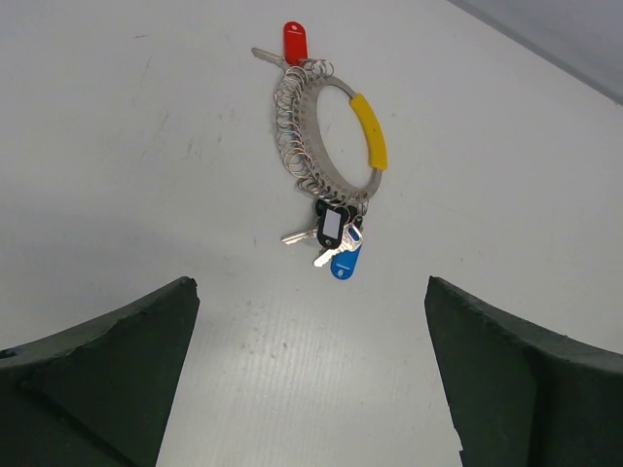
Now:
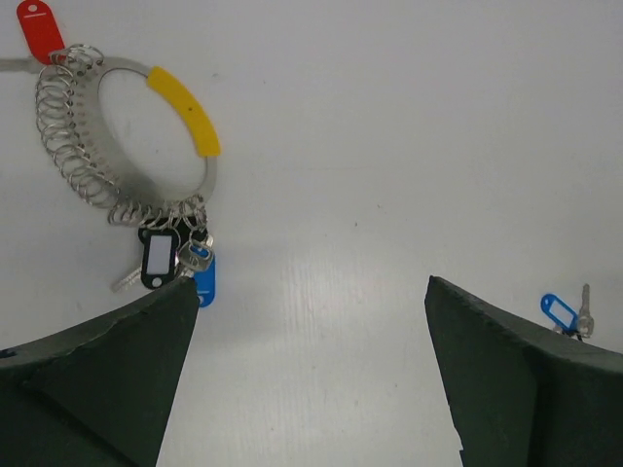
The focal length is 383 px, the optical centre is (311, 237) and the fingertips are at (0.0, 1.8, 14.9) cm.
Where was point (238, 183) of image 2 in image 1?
[391, 195]
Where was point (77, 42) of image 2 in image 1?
[320, 58]
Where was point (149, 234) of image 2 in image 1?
[324, 207]
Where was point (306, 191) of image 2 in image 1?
[434, 220]
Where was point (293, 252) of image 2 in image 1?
[415, 262]
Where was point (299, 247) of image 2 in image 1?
[419, 260]
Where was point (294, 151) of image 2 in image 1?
[433, 187]
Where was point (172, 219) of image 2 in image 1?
[343, 202]
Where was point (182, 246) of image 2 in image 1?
[345, 225]
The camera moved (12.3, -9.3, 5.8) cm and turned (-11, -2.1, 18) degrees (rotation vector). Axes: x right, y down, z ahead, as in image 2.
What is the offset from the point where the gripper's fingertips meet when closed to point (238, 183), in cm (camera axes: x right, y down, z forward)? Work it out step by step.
Same point in image 1: (391, 195)
Lens distortion: small
With the camera's turn undone = (391, 195) rotated by (11, 2.1, -18) degrees = (380, 92)
Disparity in x = 380 − 238 = 142 px
Pixels from centre = 380 − 311 = 69 px
Depth = (focal length × move right − pixels from centre × move ahead) ÷ disparity = (383 × 12.3 − 69 × 5.8) ÷ 142 = (4710.9 − 400.2) ÷ 142 = 4310.7 ÷ 142 = 30.4 cm
Right of the camera = (x − centre x) × depth ÷ focal length = (238 − 311) × 30.4 ÷ 383 = -5.8 cm
Down from the camera = (y − centre y) × depth ÷ focal length = (183 − 237) × 30.4 ÷ 383 = -4.3 cm
From the fingertips = (right, down, depth) − fingertips = (-5.8, -4.3, 30.4) − (0.0, 1.8, 14.9) = (-5.8, -6.1, 15.5) cm
Would the fingertips close on that exact spot? no
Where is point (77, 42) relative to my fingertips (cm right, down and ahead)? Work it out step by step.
Same point in image 1: (320, 58)
Lens distortion: small
With the camera's turn undone = (320, 58) rotated by (11, 2.1, -18) degrees = (261, -36)
Disparity in x = 261 − 77 = 184 px
Pixels from centre = 261 − 311 = -50 px
Depth = (focal length × move right − pixels from centre × move ahead) ÷ disparity = (383 × 12.3 − (-50) × 5.8) ÷ 184 = (4710.9 − (-290)) ÷ 184 = 5000.9 ÷ 184 = 27.2 cm
Right of the camera ≈ -16.9 cm
Down from the camera ≈ -14.1 cm
From the fingertips = (right, down, depth) − fingertips = (-16.9, -14.1, 27.2) − (0.0, 1.8, 14.9) = (-16.9, -15.9, 12.3) cm
Would the fingertips close on that exact spot? no
